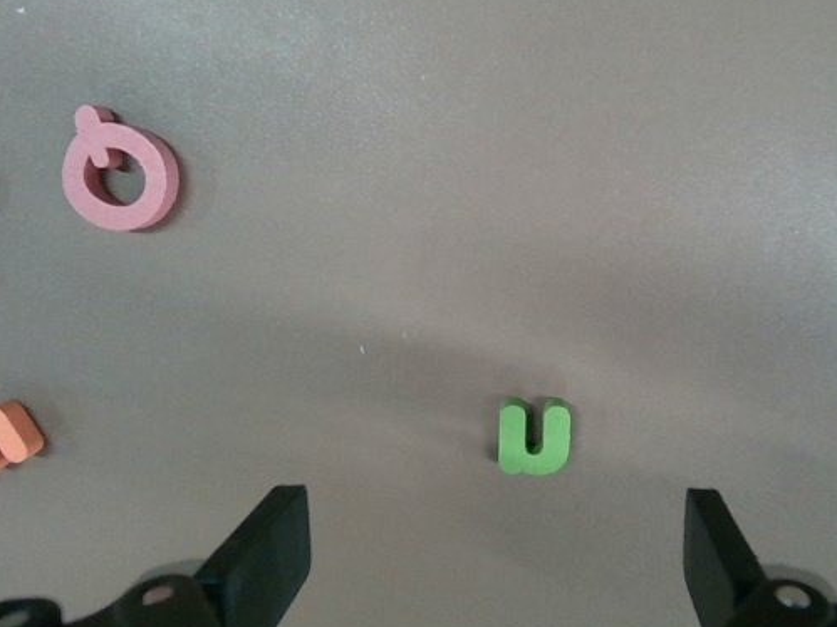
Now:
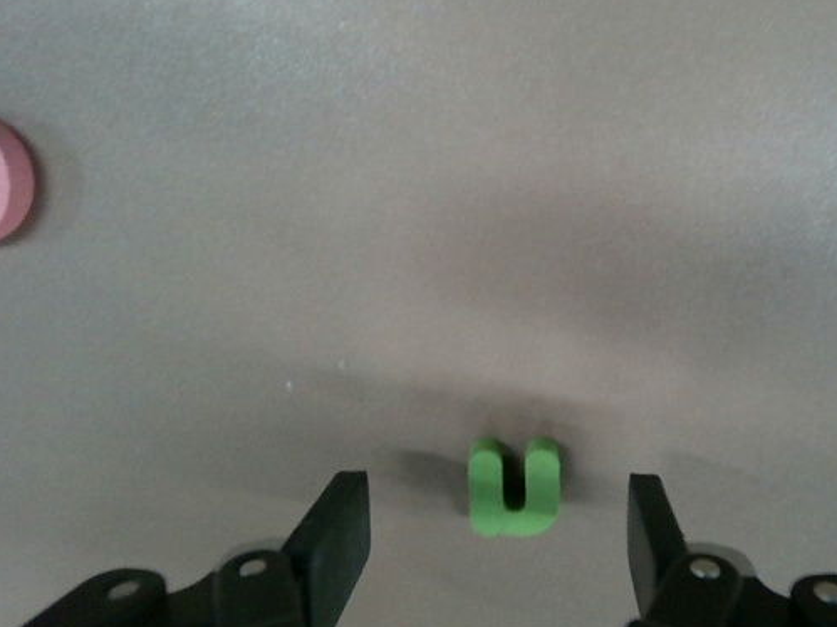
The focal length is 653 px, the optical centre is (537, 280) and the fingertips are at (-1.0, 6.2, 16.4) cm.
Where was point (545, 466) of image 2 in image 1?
[560, 418]
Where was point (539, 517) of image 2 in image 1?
[554, 459]
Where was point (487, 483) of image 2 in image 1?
[513, 431]
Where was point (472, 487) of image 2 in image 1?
[501, 434]
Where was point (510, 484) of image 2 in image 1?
[531, 431]
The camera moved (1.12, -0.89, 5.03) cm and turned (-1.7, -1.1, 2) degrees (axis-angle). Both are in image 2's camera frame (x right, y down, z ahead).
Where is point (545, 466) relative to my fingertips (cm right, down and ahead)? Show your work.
Match in image 1: (560, 418)
Lens distortion: small
Corrected for the turn = (560, 418) rotated by (1.7, 1.1, -2) degrees = (577, 397)
Disparity in y = 397 − 466 = -69 px
Pixels from centre = 397 − 280 = 117 px
Depth = (focal length × move down − pixels from centre × move ahead) / disparity = (653 × (-0.89) − 117 × 5.03) / (-69) = (-581.17 − 588.51) / (-69) = -1169.68 / (-69) = 17.0 cm
Right of the camera = (x − centre x) × depth / focal length = (545 − 537) × 17.0 / 653 = 0.2 cm
Down from the camera = (y − centre y) × depth / focal length = (466 − 280) × 17.0 / 653 = 4.8 cm
From the fingertips = (right, down, depth) − fingertips = (0.2, 4.8, 17.0) − (-1.0, 6.2, 16.4) = (1.2, -1.4, 0.6) cm
Would closing now pinch that exact spot? maybe
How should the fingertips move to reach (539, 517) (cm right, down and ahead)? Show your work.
Match in image 1: (554, 459)
Lens distortion: small
Corrected for the turn = (554, 459) rotated by (1.7, 1.1, -2) degrees = (572, 438)
Disparity in y = 438 − 517 = -79 px
Pixels from centre = 438 − 280 = 158 px
Depth = (focal length × move down − pixels from centre × move ahead) / disparity = (653 × (-0.89) − 158 × 5.03) / (-79) = (-581.17 − 794.74) / (-79) = -1375.91 / (-79) = 17.4 cm
Right of the camera = (x − centre x) × depth / focal length = (539 − 537) × 17.4 / 653 = 0.1 cm
Down from the camera = (y − centre y) × depth / focal length = (517 − 280) × 17.4 / 653 = 6.3 cm
From the fingertips = (right, down, depth) − fingertips = (0.1, 6.3, 17.4) − (-1.0, 6.2, 16.4) = (1.1, 0.1, 1.0) cm
Would closing now pinch that exact spot? maybe
